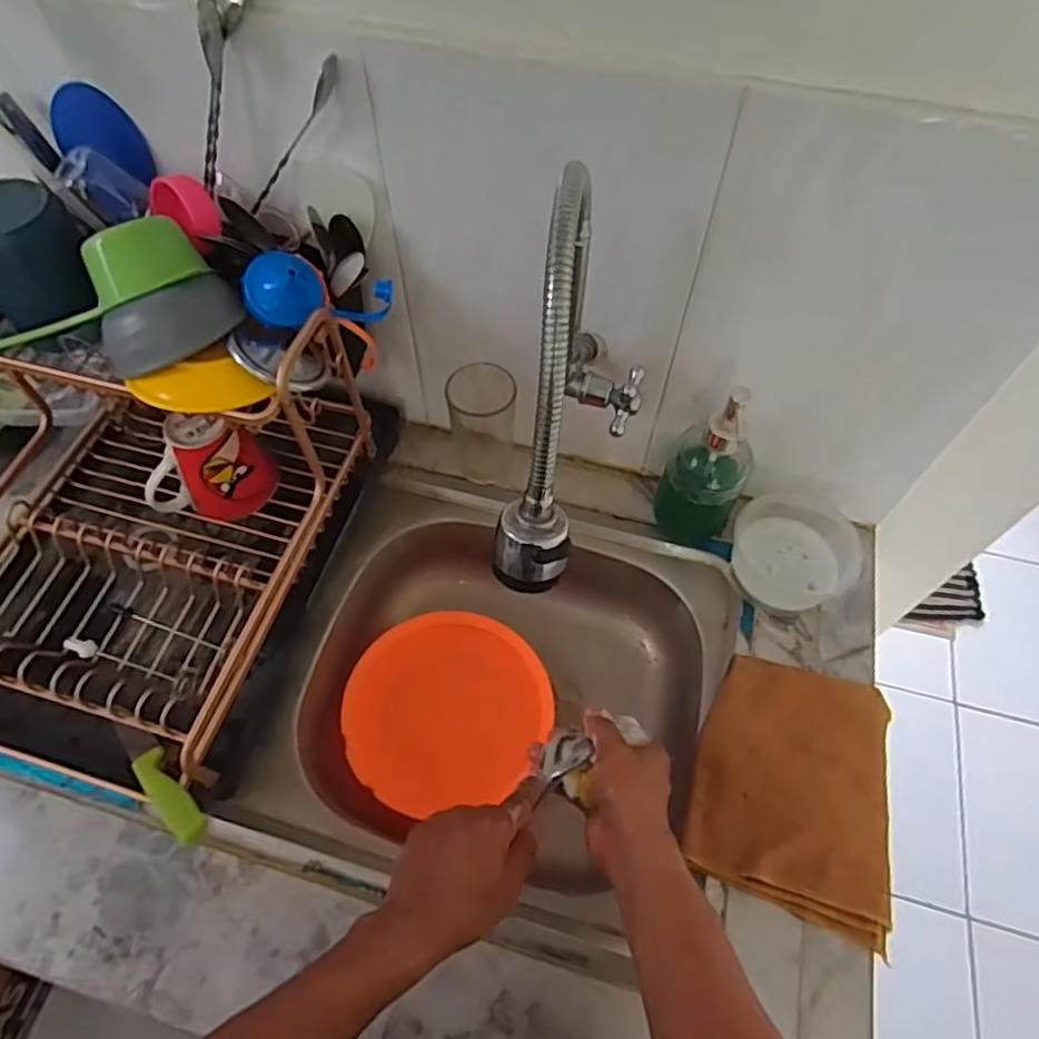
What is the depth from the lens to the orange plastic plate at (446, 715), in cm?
69.8
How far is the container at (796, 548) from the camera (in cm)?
66.5
